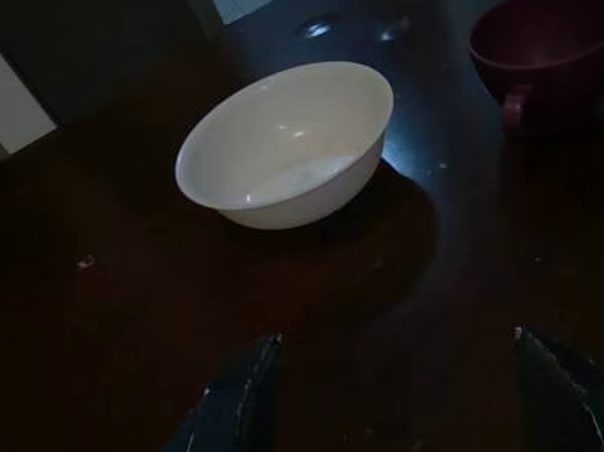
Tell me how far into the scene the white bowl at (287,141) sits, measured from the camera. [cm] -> The depth of the white bowl at (287,141) is 46.1 cm.
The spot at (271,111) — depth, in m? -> Seen from the camera, the spot at (271,111) lies at a depth of 0.463 m.
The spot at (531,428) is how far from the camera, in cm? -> The spot at (531,428) appears at a camera distance of 9.3 cm.
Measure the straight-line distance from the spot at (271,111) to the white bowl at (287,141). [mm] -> The estimated distance from the white bowl at (287,141) to the spot at (271,111) is 25 mm.
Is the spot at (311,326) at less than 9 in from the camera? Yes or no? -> No
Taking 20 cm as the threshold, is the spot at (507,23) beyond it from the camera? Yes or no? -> Yes
